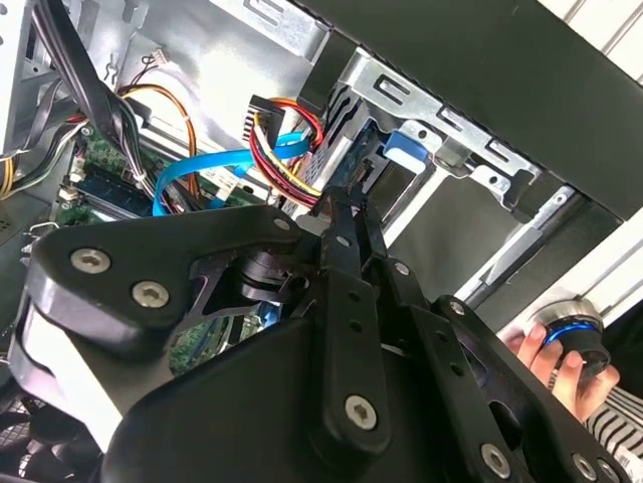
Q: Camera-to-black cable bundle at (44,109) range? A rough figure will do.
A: 21cm.
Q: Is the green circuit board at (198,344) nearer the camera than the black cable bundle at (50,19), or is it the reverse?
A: The black cable bundle.
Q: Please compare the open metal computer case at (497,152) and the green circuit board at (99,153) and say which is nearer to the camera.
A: The open metal computer case.
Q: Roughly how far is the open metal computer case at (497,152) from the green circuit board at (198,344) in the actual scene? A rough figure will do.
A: 35cm.
